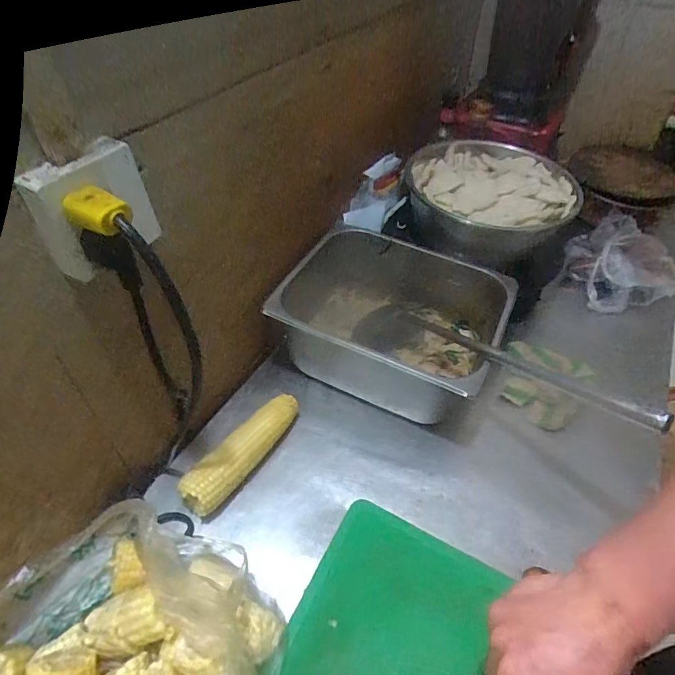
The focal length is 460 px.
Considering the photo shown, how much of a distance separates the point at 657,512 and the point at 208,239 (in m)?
0.616

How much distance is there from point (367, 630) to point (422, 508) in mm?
166

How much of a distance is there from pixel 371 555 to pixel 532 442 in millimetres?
303

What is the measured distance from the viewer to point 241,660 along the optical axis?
42.3 centimetres

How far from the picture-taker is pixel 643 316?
88.4cm

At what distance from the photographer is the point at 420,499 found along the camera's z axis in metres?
0.631

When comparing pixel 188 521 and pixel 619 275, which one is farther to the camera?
pixel 619 275

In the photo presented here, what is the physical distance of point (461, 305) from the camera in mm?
797

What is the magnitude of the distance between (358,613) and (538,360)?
0.506 meters

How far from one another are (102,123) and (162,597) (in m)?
0.531

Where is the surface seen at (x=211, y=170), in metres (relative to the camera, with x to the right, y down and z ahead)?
(-0.168, -0.223, 0.615)

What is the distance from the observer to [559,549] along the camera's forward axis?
58.8 cm

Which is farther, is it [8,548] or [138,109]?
[138,109]

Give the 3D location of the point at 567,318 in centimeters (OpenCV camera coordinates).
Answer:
(43.8, -3.5, 87.9)

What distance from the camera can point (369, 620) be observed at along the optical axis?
521 millimetres

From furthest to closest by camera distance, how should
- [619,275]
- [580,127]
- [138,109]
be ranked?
[580,127] > [619,275] > [138,109]

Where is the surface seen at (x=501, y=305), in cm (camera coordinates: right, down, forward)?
(27.4, -5.4, 77.4)

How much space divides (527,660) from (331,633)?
10.03 inches

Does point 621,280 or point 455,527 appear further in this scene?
point 621,280

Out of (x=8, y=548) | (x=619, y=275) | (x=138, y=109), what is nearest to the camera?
(x=8, y=548)

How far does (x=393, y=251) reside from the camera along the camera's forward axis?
763mm

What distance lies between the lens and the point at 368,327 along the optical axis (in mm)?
861

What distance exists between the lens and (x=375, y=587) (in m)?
0.543
